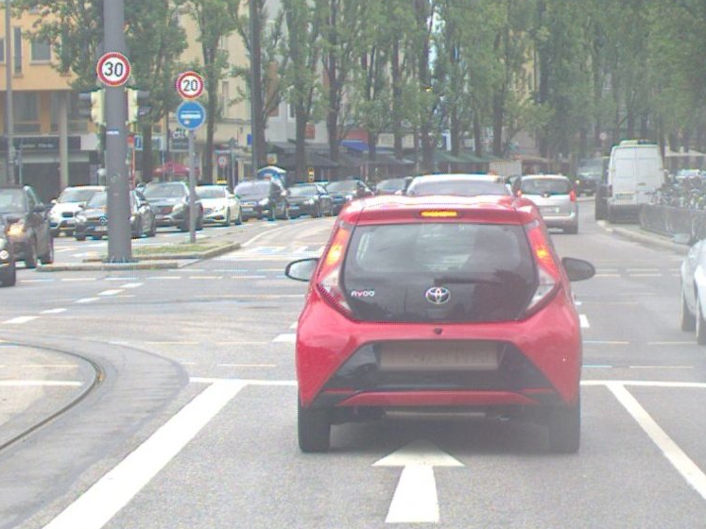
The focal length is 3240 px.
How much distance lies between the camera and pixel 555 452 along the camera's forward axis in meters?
18.1

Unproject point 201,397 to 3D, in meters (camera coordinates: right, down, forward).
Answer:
(-1.05, 0.92, 22.50)

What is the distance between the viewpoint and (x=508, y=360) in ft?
57.2

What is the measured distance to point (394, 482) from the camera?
54.1ft

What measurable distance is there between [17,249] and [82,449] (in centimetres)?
3311

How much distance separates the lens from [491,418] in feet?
58.1

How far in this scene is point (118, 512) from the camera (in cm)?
1487

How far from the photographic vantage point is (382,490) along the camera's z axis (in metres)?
16.0

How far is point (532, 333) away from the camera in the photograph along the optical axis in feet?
57.2

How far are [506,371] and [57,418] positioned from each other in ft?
14.4

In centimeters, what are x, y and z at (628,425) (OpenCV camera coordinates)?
(173, 100, 2021)

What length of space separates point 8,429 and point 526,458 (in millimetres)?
3648

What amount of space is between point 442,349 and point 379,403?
1.56 ft

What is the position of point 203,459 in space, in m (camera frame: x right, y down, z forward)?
(-0.82, 1.06, 17.81)

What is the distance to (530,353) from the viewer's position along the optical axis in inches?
686

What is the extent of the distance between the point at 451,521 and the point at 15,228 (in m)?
37.1

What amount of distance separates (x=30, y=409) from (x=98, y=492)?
6.10 metres

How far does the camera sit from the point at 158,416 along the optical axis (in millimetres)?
20725
